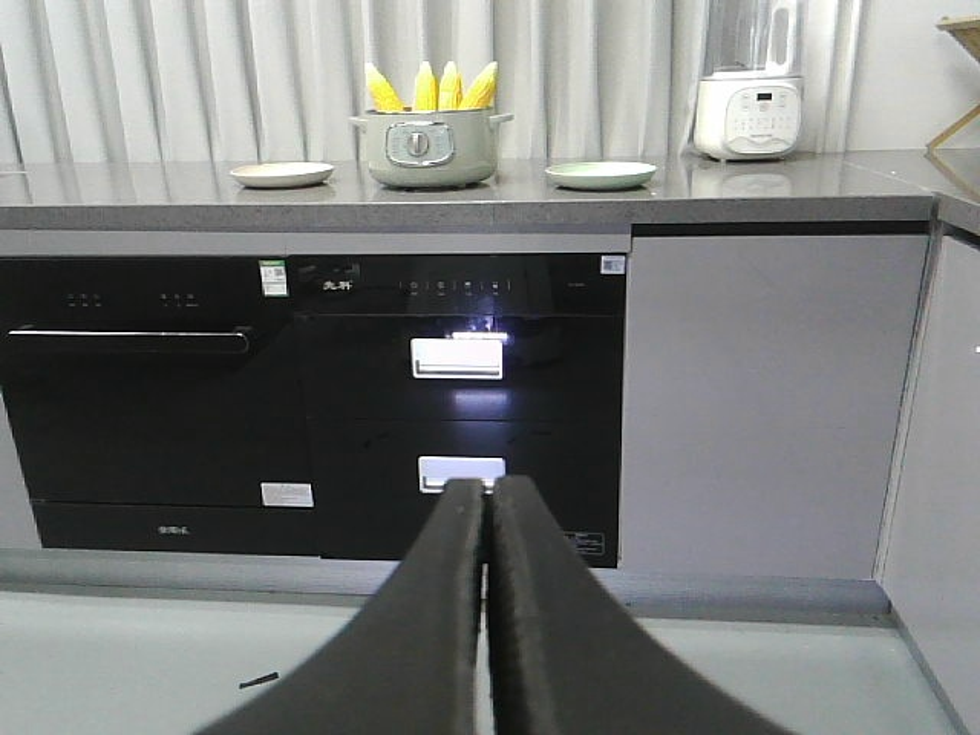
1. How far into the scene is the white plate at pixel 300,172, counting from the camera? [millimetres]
About 1442 millimetres
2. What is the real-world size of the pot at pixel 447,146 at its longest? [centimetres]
About 23.3 centimetres
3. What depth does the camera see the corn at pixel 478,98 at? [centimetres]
About 138.0 centimetres
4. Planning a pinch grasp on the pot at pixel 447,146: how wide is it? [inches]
About 4.9 inches
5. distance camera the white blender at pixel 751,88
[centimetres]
About 152.2 centimetres
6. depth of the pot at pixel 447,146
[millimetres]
About 1305 millimetres
